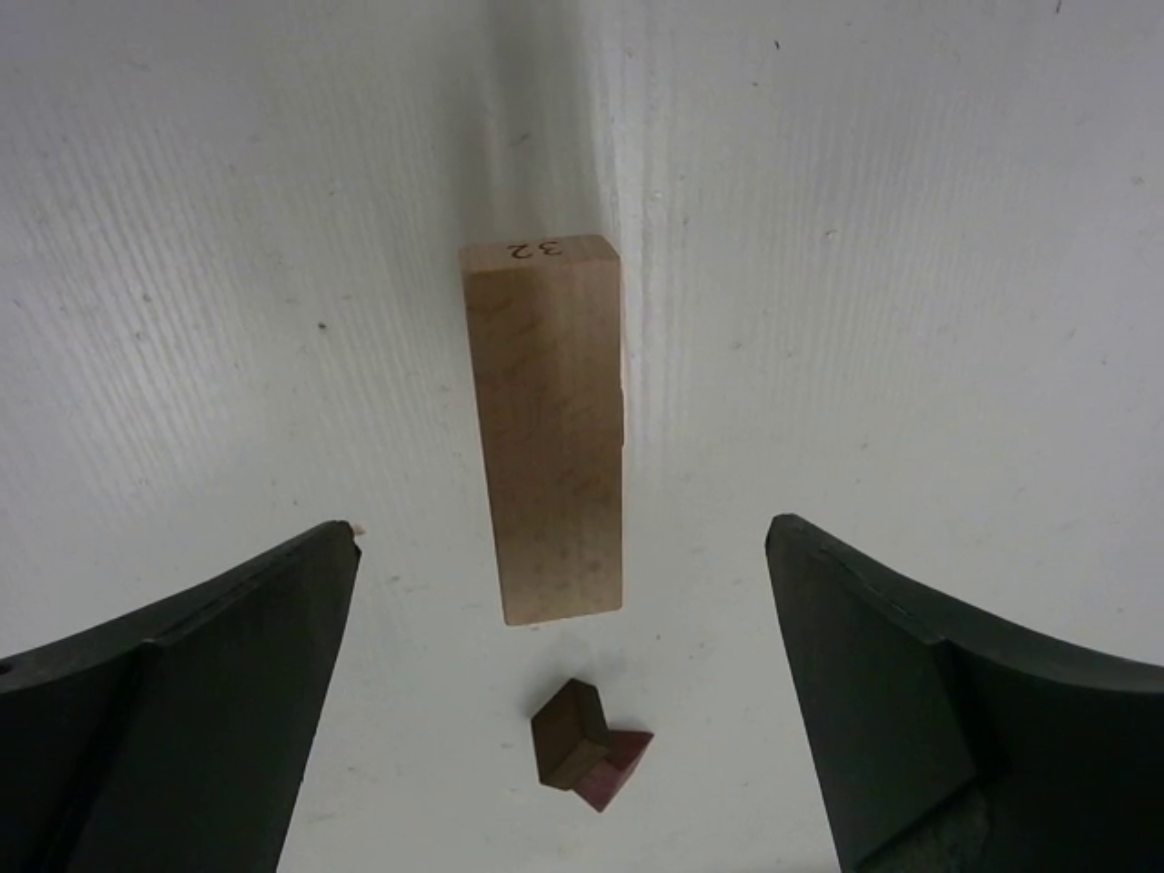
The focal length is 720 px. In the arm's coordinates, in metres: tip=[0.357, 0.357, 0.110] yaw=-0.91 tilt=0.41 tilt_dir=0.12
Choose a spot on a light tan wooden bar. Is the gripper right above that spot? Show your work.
Light tan wooden bar: pixel (542, 439)
Where the gripper would land: (560, 534)
Error right in the image ~ -0.004 m
Error up in the image ~ 0.029 m
Image right, in the arm's axes = (cos(yaw), sin(yaw)) = (cos(-0.91), sin(-0.91)) = (0.614, -0.790)
Image up, in the arm's axes = (-sin(yaw), cos(yaw)) = (0.790, 0.614)
Move = error right * image right + error up * image up = -0.004 * (0.614, -0.790) + 0.029 * (0.790, 0.614) = (0.020, 0.021) m
Goal = tip + move = (0.357, 0.357) + (0.020, 0.021) = (0.377, 0.378) m
Distance to move = sqrt(0.020**2 + 0.021**2) = 0.029 m
Lined up (within 0.02 m)? 0.029 >= 0.02, so no
